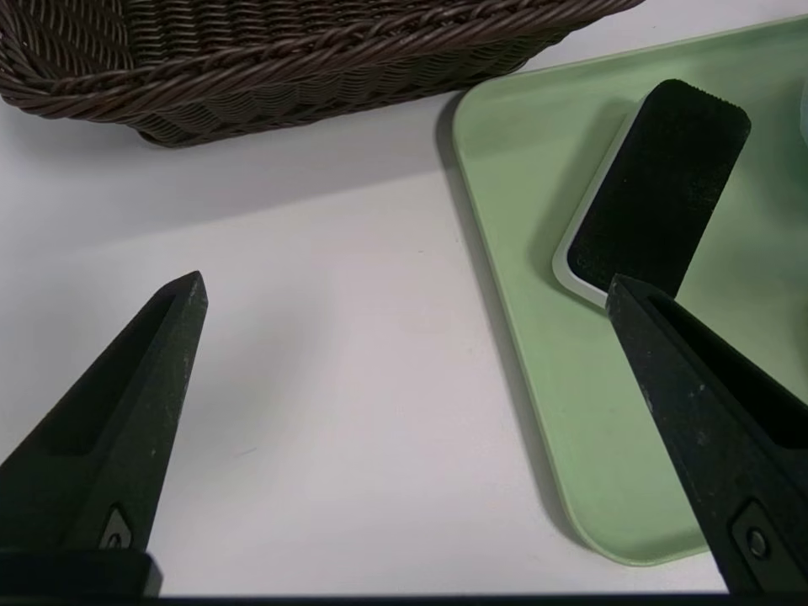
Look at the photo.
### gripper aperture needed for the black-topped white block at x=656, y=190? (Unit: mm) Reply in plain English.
The real width of the black-topped white block at x=656, y=190 is roughly 60 mm.

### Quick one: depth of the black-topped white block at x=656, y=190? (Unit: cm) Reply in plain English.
The camera is separated from the black-topped white block at x=656, y=190 by 27.7 cm.

